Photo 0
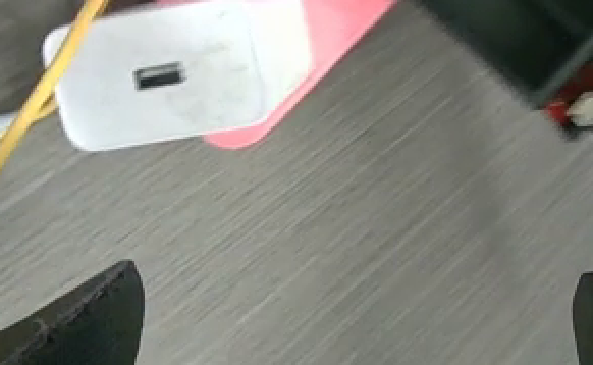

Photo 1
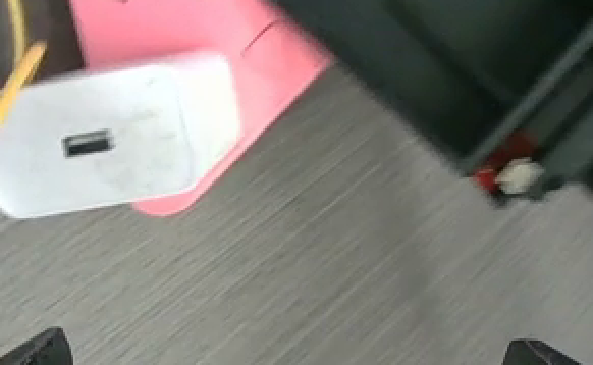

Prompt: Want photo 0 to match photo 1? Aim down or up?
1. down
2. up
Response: 2. up

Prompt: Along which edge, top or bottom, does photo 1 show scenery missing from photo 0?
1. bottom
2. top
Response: 2. top

